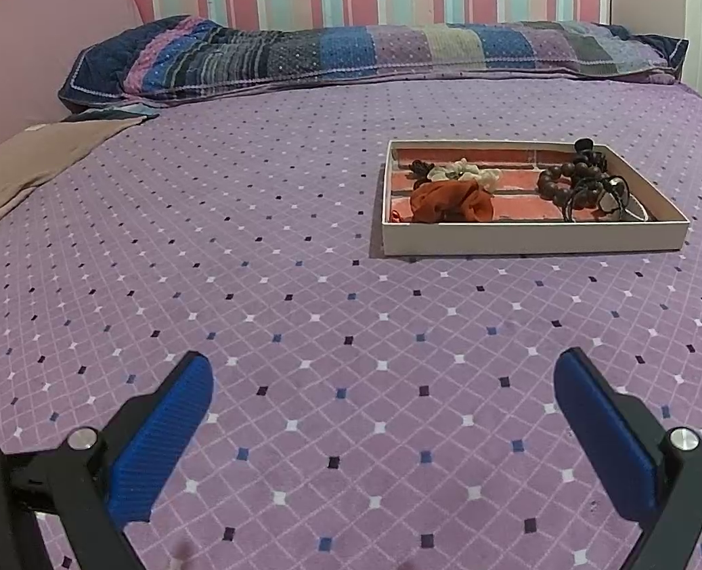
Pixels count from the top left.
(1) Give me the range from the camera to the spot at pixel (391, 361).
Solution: It's roughly 28.7 centimetres from the lens.
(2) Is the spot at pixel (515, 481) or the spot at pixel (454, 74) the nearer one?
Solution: Pretty sure it's the spot at pixel (515, 481).
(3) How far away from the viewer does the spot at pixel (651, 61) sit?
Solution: About 101.9 centimetres from the camera.
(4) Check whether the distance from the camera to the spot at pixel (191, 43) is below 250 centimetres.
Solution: Yes
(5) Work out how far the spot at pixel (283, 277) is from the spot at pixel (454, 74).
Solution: They're about 97.8 centimetres apart.
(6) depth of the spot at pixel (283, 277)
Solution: It's roughly 37.8 centimetres from the lens.
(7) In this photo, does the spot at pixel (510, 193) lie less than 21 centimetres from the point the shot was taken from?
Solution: No
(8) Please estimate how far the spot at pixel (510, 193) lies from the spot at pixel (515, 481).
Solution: Approximately 36.8 centimetres.
